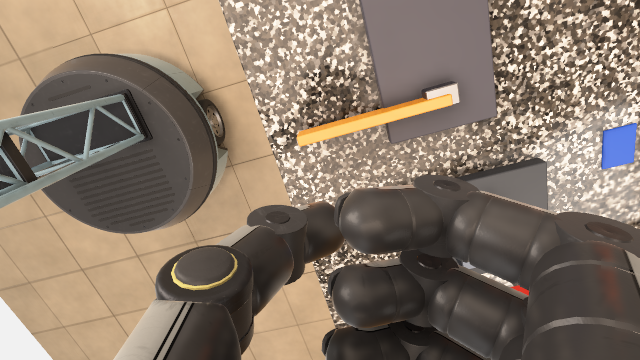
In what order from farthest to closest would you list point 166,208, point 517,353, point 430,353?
point 166,208, point 430,353, point 517,353

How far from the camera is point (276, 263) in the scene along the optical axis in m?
0.116

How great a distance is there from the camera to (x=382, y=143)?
38.4cm

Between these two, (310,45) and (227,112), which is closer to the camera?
(310,45)

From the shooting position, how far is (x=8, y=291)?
159.3 cm

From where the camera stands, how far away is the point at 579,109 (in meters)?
0.364

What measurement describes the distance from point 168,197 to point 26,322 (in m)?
1.404

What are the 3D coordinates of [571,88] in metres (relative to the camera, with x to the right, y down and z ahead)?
(0.281, -0.102, 0.356)

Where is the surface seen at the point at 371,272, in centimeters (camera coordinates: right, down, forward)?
(1.8, 3.2, 11.0)

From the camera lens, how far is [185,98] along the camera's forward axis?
992 mm

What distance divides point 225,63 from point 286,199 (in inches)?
22.99

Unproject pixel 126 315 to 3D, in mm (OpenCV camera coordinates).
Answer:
(-995, 697, 1637)

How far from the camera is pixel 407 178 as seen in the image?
401mm

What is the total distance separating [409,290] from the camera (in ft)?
0.354

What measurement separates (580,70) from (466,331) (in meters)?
0.382

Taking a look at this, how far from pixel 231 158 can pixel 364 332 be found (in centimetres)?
124.5

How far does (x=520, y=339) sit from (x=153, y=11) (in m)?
1.350

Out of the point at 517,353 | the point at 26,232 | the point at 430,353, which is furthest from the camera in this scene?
the point at 26,232

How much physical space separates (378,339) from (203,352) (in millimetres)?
71

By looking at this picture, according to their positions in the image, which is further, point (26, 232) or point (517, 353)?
point (26, 232)

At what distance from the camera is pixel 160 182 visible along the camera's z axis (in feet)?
3.341

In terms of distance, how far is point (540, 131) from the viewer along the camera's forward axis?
1.229 ft

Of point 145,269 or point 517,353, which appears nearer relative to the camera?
point 517,353
